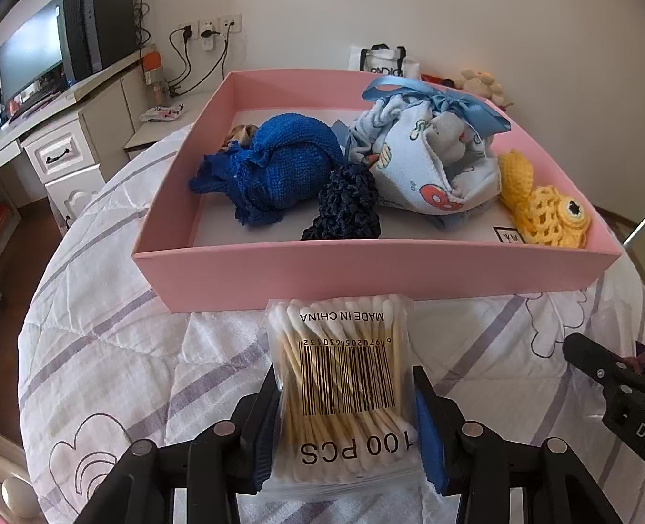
Judging by eye, the swab pack at pixel (345, 388) is ten centimetres from the camera.
The z-distance from the camera to the pink box at pixel (373, 274) is thirteen centimetres.
Point (312, 480) has a depth from the camera of eight centimetres.
Comparing how far point (485, 167) and point (392, 340) are from the camera, the nearer is point (392, 340).
